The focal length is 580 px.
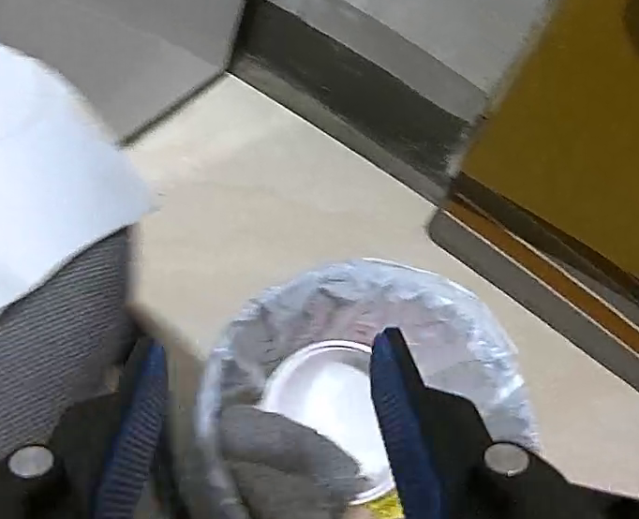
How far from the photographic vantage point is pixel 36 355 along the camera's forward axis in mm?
145

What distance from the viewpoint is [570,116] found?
74.9cm

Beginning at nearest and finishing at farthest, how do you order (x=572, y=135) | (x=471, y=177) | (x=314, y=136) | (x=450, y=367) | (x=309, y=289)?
(x=309, y=289) → (x=450, y=367) → (x=572, y=135) → (x=471, y=177) → (x=314, y=136)

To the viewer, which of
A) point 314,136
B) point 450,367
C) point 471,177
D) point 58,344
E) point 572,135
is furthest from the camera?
point 314,136

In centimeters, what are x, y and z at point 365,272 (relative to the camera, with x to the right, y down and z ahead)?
(3.8, 1.0, 46.8)

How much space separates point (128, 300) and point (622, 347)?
3.146 ft

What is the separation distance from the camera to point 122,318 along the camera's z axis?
0.178 metres

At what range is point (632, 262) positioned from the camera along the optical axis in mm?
858

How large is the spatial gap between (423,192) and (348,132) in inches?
6.77

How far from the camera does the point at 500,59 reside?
835 mm

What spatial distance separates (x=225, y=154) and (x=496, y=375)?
0.574 meters

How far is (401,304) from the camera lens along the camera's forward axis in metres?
0.479

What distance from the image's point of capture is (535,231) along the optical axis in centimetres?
95.3

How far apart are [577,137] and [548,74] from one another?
0.342 feet

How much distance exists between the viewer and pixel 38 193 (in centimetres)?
16.8

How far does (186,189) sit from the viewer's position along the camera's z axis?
81.6 cm

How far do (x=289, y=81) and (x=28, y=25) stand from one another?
60.1 cm

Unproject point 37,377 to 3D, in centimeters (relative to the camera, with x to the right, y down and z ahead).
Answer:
(-7.7, 3.4, 14.4)

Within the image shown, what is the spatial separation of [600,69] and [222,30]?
1.907ft

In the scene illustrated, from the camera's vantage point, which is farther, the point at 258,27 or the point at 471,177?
the point at 258,27

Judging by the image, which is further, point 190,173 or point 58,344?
point 190,173

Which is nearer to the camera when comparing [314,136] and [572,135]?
[572,135]

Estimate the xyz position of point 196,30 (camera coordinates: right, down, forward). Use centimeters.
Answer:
(-18.0, -33.9, 79.5)
